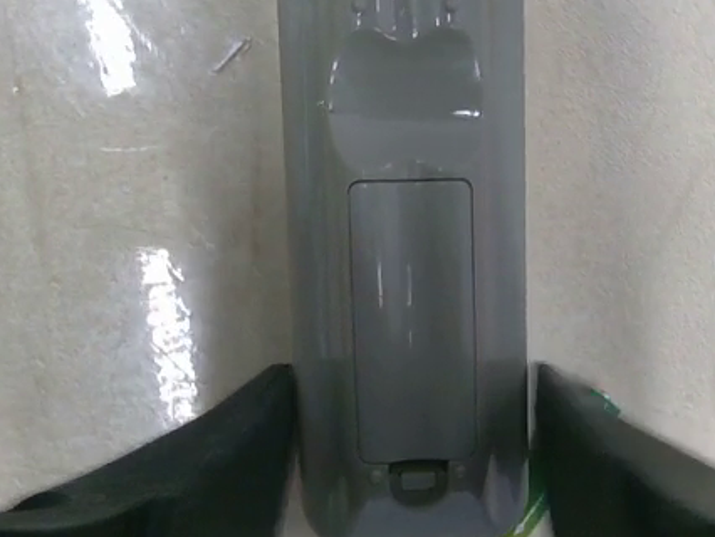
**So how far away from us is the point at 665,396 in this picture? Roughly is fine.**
roughly 16 centimeters

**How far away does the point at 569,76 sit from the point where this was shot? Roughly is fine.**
roughly 15 centimeters

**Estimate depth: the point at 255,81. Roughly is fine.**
roughly 15 centimeters

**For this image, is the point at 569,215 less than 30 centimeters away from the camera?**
yes

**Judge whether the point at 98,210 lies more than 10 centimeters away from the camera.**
yes

